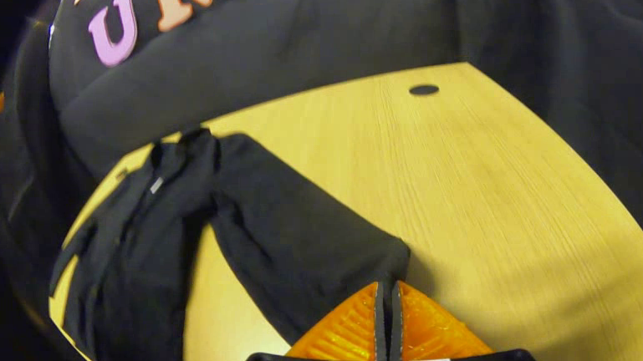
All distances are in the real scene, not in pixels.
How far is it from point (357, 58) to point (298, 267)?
57.3 centimetres

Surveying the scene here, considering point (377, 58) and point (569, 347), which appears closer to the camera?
point (569, 347)

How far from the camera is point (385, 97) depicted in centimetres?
47.3

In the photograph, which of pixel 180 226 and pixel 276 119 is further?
pixel 276 119

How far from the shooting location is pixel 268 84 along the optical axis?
678 mm

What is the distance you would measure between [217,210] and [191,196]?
0.071m

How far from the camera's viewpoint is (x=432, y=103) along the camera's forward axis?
0.407 m

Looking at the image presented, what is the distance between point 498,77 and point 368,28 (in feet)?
1.221

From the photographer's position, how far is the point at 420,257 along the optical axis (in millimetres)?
201

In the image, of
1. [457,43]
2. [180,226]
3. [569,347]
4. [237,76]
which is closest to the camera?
[569,347]

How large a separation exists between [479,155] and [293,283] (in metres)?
0.250

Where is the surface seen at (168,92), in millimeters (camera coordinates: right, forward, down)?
(-482, 705, -303)

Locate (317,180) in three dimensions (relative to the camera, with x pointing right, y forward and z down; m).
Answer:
(-0.005, 0.328, 0.000)

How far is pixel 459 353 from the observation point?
6.8cm

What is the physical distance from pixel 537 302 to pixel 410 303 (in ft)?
0.376

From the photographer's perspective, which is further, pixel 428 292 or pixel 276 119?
pixel 276 119

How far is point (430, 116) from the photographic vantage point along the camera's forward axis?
0.371 metres

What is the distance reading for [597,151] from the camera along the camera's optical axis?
0.494 meters

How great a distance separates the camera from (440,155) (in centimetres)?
29.4

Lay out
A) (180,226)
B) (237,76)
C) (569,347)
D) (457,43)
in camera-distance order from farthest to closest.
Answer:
(237,76), (457,43), (180,226), (569,347)

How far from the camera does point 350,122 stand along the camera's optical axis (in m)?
0.428

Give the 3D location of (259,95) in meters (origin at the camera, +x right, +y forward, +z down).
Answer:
(-0.175, 0.702, -0.257)

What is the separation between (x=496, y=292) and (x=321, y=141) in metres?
0.320
